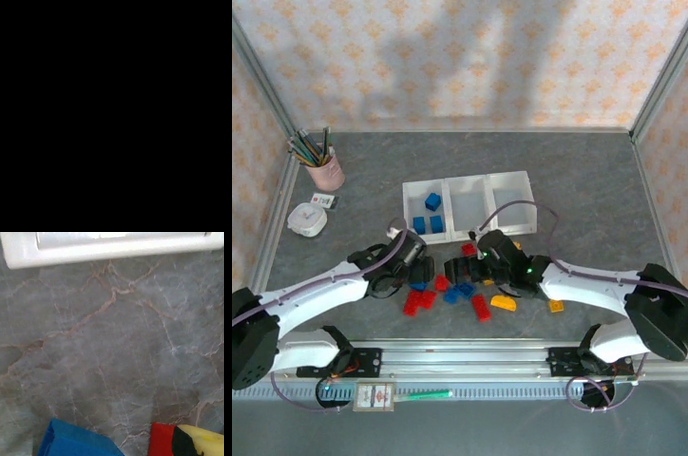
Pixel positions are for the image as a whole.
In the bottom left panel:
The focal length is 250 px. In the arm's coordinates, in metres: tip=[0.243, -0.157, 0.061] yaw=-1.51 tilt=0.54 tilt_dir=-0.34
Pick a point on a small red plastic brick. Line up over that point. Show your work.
Small red plastic brick: at (162, 450)
Going straight down, the gripper lands at: (63, 411)
Error right in the picture ≈ 0.053 m
Error up in the picture ≈ -0.020 m
Picture right, in the arm's axes = (cos(yaw), sin(yaw)) = (cos(-1.51), sin(-1.51)) = (0.061, -0.998)
Picture up, in the arm's axes = (-sin(yaw), cos(yaw)) = (0.998, 0.061)
Move = error right × picture right + error up × picture up = 0.053 × (0.061, -0.998) + (-0.020) × (0.998, 0.061) = (-0.017, -0.054) m
Goal = tip + move = (0.243, -0.157) + (-0.017, -0.054) = (0.226, -0.211) m
Distance to move = √((-0.017)² + (-0.054)²) = 0.057 m
Lined up already (within 0.02 m)? 0.057 ≥ 0.02, so no
